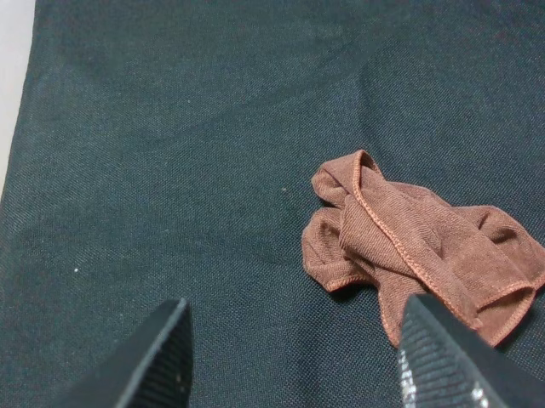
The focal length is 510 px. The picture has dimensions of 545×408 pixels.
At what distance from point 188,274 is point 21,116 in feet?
0.715

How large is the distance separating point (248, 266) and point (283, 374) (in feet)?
0.265

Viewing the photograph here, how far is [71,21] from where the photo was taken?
51.2 cm

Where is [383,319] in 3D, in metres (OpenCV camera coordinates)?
(0.069, 0.073, 0.337)

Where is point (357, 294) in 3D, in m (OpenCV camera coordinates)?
(0.056, 0.061, 0.361)

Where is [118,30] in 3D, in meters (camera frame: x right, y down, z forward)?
(-0.153, -0.172, 0.506)

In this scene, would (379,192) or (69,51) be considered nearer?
(379,192)

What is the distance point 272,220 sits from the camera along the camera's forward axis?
0.395m

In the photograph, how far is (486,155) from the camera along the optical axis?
1.370ft

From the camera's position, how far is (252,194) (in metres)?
0.408

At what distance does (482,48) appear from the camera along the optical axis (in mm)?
475

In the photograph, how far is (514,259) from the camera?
36.0cm

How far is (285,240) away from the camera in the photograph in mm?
386

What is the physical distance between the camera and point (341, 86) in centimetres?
46.2

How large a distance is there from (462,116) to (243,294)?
0.239 m

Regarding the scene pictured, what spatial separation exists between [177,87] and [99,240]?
0.527ft

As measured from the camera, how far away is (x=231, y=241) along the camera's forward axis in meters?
0.387

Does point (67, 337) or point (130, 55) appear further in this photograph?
point (130, 55)

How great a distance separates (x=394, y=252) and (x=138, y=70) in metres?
0.300

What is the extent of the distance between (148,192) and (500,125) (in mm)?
293
